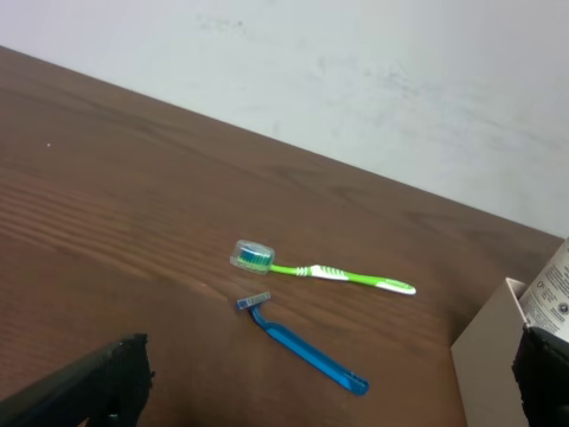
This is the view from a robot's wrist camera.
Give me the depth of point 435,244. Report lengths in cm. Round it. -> 48 centimeters.
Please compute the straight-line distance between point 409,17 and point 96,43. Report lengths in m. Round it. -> 0.44 meters.
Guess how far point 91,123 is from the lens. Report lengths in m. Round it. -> 0.49 meters.
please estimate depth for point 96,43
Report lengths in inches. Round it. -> 23 inches.
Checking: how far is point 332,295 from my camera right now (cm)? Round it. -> 36 centimeters.
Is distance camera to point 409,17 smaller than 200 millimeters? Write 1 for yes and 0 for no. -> 0
